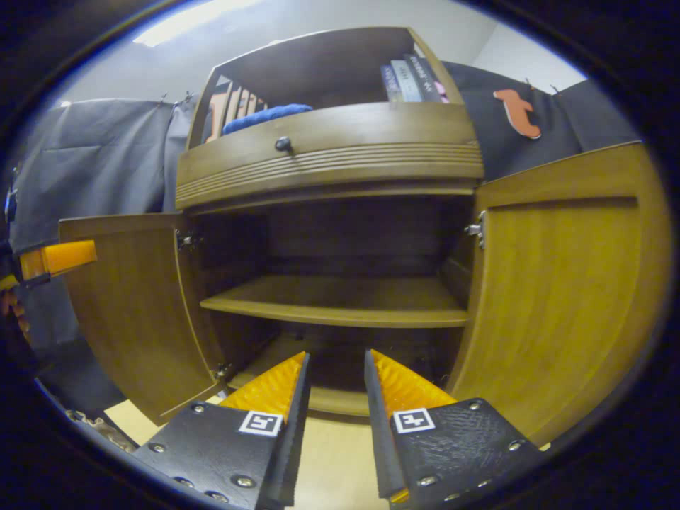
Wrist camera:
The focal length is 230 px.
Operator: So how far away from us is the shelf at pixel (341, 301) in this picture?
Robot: 0.395 m
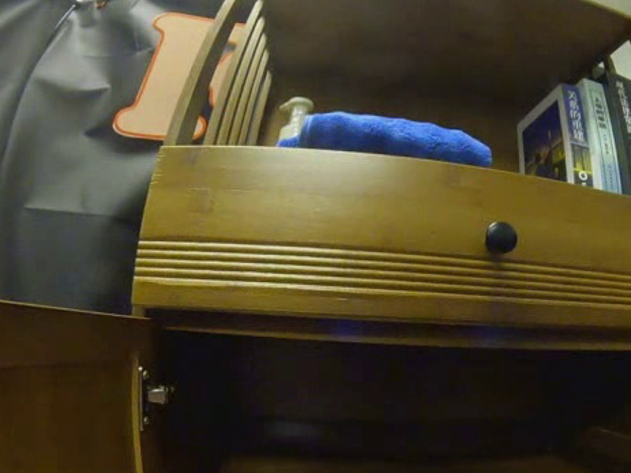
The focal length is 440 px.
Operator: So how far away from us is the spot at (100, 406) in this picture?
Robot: 0.246 m
